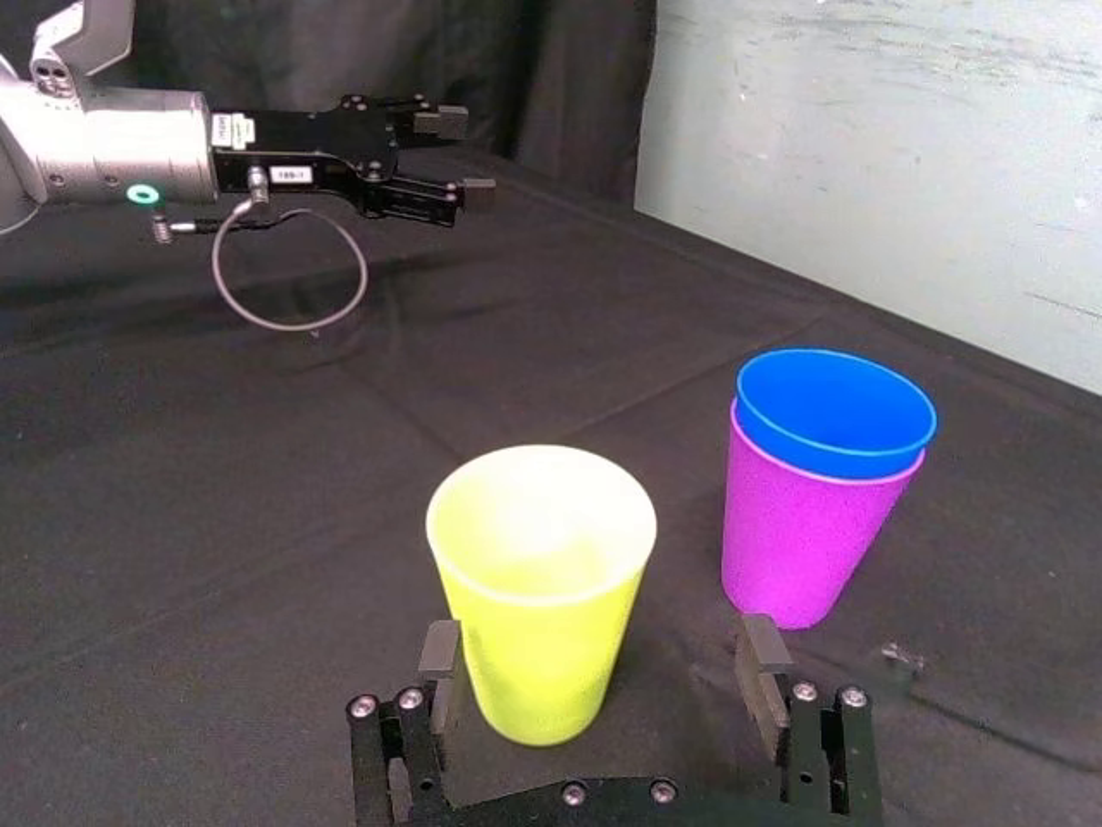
Farther one, the purple cup at (x=801, y=529) or the blue cup at (x=829, y=412)?
(A) the blue cup (B) the purple cup
=> A
If you measured the yellow-green cup at (x=541, y=529) with a tape, what would you get along its longest side?
(A) 5.1 inches (B) 11.2 inches (C) 3.5 inches (D) 7.6 inches
=> C
width of the yellow-green cup at (x=541, y=529)?
(A) 3.8 inches (B) 6.8 inches (C) 2.1 inches
=> C
What is the direct line distance between the purple cup at (x=801, y=529) and the yellow-green cup at (x=541, y=529)?
(A) 5.2 inches (B) 3.4 inches
=> B
Camera distance of the yellow-green cup at (x=541, y=529)?
(A) 13.3 inches (B) 8.8 inches
=> B
